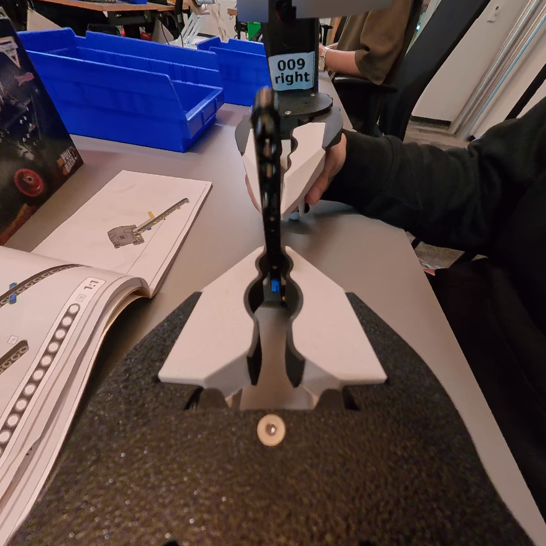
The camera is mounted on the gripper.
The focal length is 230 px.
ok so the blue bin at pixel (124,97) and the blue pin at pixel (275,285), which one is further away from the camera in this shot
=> The blue bin
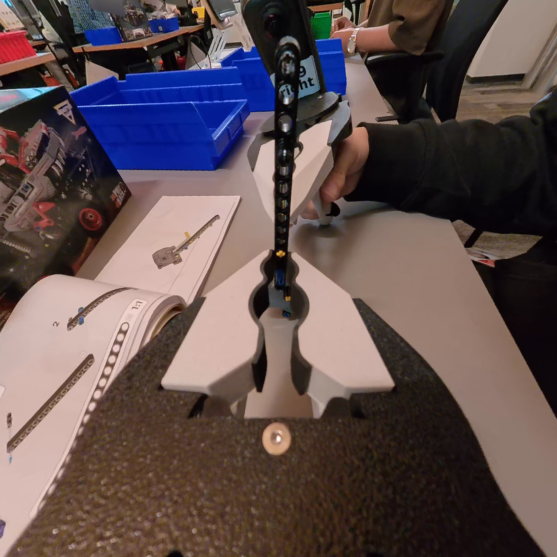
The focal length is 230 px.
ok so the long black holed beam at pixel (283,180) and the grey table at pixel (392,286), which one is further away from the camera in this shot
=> The grey table
